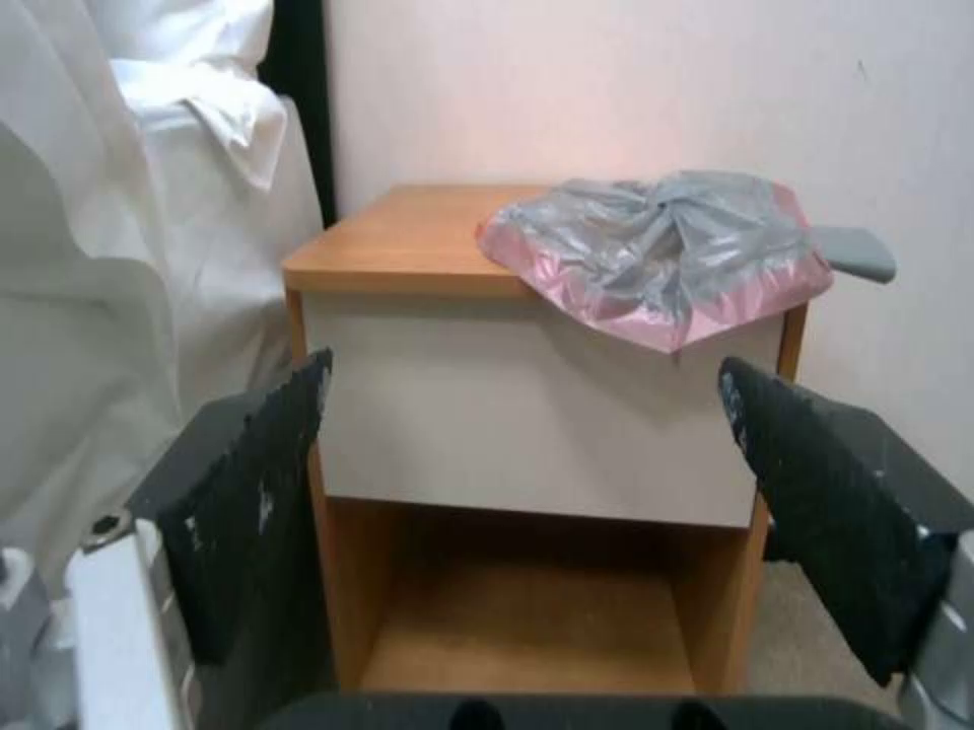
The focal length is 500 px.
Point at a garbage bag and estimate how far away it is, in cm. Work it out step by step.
Position in the image: (671, 262)
Endpoints: (519, 275), (817, 250)
Apparent span = √((817 - 519)² + (275 - 250)²) = 299 px
Real span ≈ 18.7 cm
Distance from the camera = focal length × real span / apparent span = 500 × 18.7 / 299 = 31.3 cm
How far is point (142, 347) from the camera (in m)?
0.25
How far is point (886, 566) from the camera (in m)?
0.07
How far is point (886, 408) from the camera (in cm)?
67.4
